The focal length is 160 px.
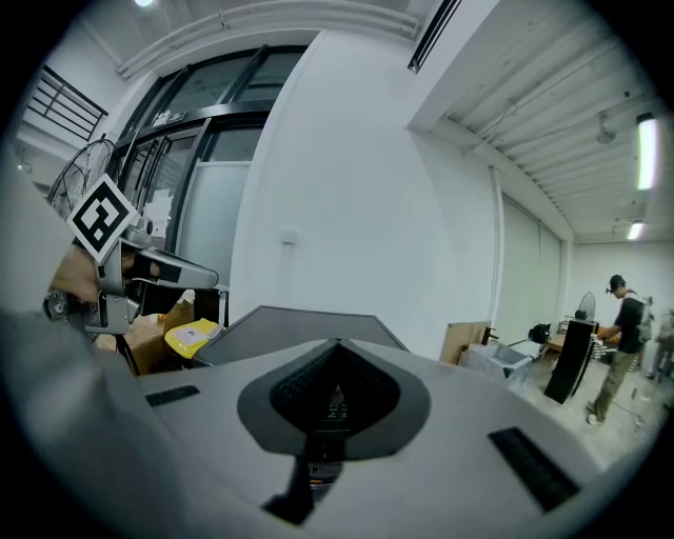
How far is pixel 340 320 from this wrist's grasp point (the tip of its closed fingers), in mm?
595

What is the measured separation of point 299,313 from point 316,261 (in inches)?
16.36

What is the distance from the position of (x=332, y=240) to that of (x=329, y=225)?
101 millimetres

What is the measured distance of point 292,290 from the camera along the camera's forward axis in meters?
1.010

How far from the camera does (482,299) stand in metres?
1.242

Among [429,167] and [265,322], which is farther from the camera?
[429,167]

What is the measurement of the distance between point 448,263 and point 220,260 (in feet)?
6.483

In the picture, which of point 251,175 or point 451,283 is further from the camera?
point 451,283

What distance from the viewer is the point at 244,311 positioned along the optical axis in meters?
0.948

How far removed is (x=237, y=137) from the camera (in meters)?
1.284

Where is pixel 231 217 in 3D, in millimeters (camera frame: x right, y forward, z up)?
(-1000, 1257, 412)

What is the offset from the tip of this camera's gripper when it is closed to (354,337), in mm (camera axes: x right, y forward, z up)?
(53, 406, -202)

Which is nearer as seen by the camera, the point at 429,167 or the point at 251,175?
the point at 251,175

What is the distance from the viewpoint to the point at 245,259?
3.136 feet

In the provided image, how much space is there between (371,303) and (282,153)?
49.58 inches

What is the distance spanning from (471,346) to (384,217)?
137.6 cm

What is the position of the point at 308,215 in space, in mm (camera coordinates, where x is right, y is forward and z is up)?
(-218, 1022, 314)

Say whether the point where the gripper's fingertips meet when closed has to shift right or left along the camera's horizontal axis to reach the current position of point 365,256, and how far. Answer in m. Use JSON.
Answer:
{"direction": "right", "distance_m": 0.176}

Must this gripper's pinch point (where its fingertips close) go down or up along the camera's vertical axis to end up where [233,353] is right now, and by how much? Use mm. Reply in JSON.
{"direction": "down", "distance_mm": 170}

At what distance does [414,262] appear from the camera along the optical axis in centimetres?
112.2

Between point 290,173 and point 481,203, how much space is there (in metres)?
1.788

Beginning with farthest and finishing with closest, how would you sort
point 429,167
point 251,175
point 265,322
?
point 429,167, point 251,175, point 265,322

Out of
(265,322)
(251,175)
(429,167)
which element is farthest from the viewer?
(429,167)

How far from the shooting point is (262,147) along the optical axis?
952 mm

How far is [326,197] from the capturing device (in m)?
1.037

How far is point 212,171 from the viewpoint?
1224mm

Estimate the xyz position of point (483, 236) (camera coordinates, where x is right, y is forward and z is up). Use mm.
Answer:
(1395, 1240, 256)
